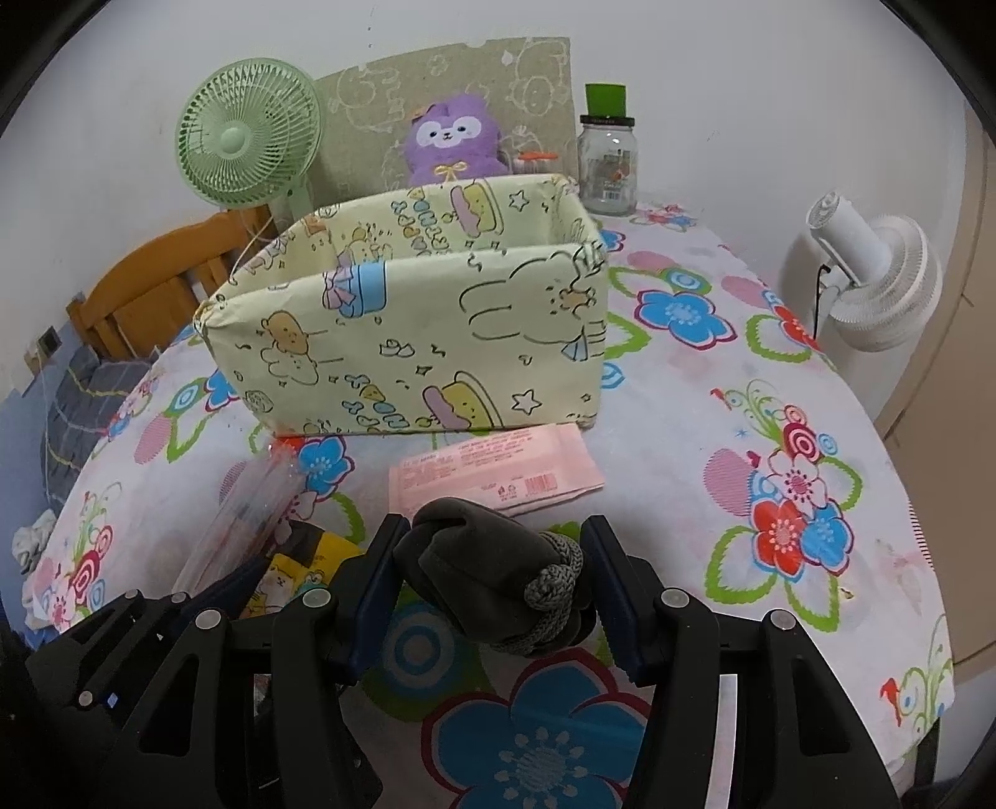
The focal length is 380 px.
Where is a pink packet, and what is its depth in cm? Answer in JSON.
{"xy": [534, 467], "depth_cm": 16.5}
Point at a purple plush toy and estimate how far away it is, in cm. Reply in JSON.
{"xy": [451, 141], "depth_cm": 40.4}
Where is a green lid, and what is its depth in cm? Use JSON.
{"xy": [599, 105], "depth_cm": 33.3}
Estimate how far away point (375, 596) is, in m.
0.08
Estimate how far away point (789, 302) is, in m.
0.62
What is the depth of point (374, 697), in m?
0.12
